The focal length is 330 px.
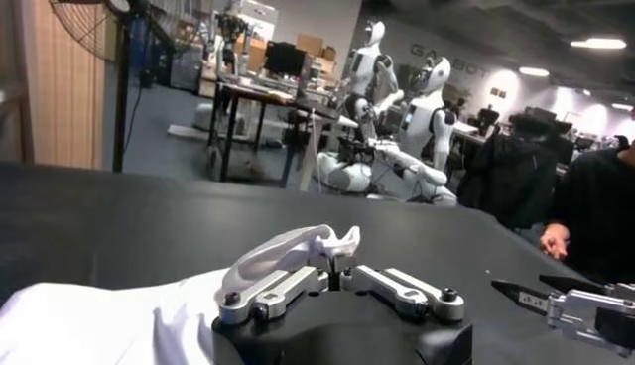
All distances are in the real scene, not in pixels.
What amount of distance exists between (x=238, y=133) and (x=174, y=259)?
3.583 metres

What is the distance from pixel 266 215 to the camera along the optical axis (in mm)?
546

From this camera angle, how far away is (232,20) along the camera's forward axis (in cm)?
366.6

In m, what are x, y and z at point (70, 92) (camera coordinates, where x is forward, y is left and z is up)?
(1.544, 1.182, 0.435)

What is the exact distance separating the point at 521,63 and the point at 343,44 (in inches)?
136.87

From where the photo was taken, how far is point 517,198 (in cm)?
202.6

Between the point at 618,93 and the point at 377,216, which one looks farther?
the point at 618,93

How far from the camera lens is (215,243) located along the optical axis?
0.436m

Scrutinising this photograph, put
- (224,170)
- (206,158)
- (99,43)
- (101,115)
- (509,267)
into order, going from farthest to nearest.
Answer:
(206,158)
(224,170)
(101,115)
(99,43)
(509,267)

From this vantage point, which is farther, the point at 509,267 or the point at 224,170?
the point at 224,170

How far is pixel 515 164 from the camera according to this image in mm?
2073

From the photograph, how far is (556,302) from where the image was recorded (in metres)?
0.284

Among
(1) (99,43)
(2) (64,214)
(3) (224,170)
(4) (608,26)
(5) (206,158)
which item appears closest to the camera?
(2) (64,214)

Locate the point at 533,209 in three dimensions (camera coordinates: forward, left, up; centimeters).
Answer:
(198.3, -132.2, -16.0)

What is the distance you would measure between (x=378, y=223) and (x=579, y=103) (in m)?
6.975

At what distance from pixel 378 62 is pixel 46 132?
2.276 m

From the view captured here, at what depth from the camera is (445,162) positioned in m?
1.945

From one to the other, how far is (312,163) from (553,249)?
1244 millimetres

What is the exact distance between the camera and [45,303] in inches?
10.76

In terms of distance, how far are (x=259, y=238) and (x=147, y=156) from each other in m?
2.562

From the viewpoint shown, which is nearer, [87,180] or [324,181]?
[87,180]

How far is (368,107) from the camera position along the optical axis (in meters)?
2.708

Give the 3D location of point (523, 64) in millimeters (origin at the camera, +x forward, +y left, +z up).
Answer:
(6036, -3844, 2218)
